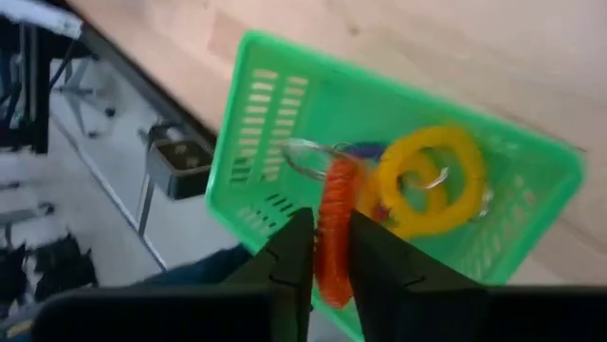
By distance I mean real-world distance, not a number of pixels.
How far from the spot at pixel (268, 278) is the spot at pixel (269, 73)? Round it. Approximately 14 cm
Let me know the depth of the spot at pixel (84, 242). Round it. Approximately 299 cm
Determine the additional camera distance of the spot at pixel (408, 161) over the spot at pixel (268, 278). Round it. Approximately 10 cm
The spot at pixel (230, 57) is less than 41 cm from camera, true? Yes
Work out how far the spot at pixel (110, 101) is from the camera's viewpoint. Round it. Approximately 220 cm
How much farther off is the spot at pixel (269, 73) than the spot at pixel (589, 181)? Round it. Approximately 4 cm
how far between the spot at pixel (84, 242) and the spot at pixel (408, 161)
Round it. Approximately 365 cm
